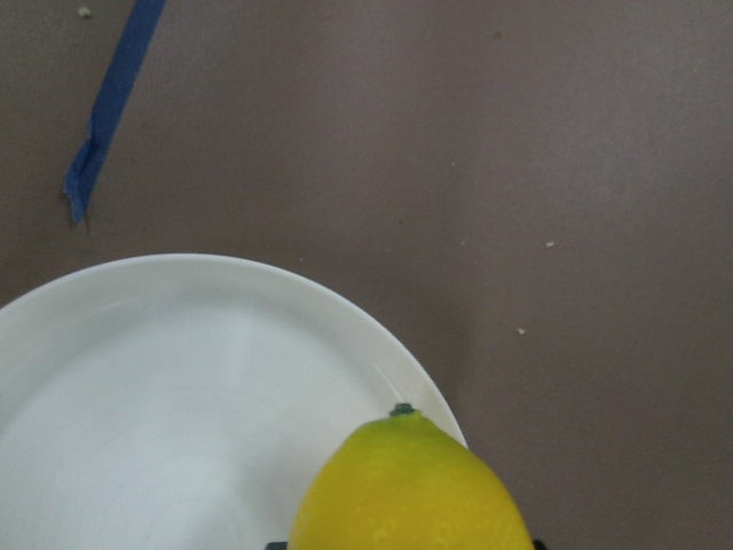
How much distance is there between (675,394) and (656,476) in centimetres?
3.0

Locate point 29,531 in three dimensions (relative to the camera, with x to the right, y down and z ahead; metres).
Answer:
(-0.107, 0.080, 0.167)

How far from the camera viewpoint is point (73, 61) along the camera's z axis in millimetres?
187

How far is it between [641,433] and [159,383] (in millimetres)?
171

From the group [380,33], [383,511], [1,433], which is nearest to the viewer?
[383,511]

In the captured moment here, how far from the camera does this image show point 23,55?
18.6 centimetres

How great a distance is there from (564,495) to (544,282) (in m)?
0.076

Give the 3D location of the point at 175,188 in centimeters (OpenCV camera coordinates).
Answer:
(-6.7, -3.1, 18.7)

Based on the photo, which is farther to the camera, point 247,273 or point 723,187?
point 723,187

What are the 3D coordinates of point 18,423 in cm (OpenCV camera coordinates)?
(-11.2, 4.7, 17.0)

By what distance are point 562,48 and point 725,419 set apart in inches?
5.97

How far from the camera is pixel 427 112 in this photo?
197 millimetres

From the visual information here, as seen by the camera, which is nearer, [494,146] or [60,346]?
[60,346]

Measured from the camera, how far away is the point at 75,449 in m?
0.174

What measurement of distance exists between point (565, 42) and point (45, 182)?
197 millimetres

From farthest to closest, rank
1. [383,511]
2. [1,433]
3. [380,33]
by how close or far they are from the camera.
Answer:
[380,33] → [1,433] → [383,511]

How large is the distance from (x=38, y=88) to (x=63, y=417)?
114 millimetres

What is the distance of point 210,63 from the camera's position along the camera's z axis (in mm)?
191

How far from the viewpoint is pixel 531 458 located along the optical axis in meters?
0.189

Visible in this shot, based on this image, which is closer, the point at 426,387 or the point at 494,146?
the point at 426,387

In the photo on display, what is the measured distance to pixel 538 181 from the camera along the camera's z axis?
7.80 inches

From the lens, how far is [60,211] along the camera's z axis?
0.603 ft

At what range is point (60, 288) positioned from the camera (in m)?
0.165
